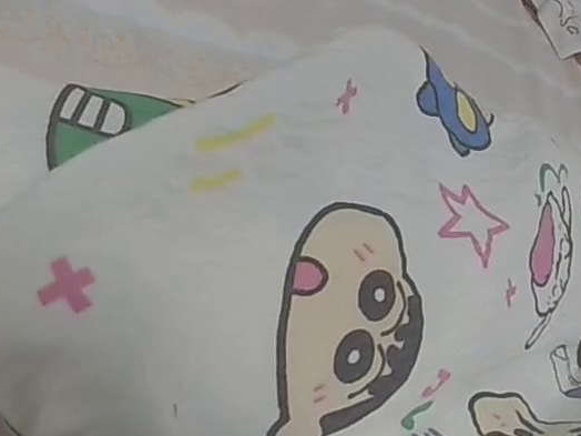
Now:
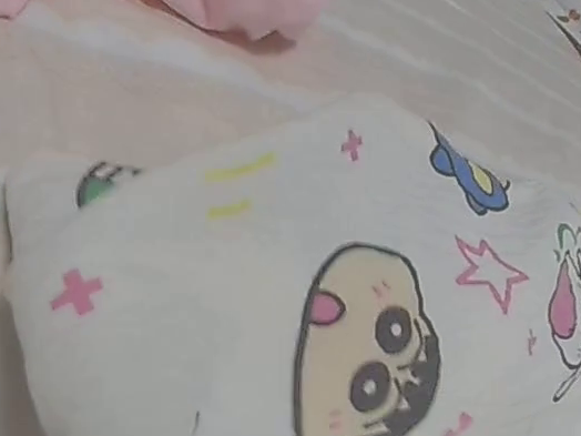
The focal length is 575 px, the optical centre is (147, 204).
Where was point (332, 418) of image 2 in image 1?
moved
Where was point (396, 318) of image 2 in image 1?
moved
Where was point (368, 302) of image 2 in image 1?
moved
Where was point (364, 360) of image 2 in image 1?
moved
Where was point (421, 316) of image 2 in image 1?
moved
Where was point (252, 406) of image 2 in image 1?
moved
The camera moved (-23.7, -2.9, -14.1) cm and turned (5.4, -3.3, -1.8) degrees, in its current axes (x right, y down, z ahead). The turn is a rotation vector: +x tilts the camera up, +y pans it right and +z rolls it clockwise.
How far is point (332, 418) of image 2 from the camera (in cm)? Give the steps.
In image 1: it moved, so can't triangulate
Estimated depth ≈ 9.7 cm
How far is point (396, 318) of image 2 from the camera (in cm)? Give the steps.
In image 1: it moved, so can't triangulate
Estimated depth ≈ 11.0 cm
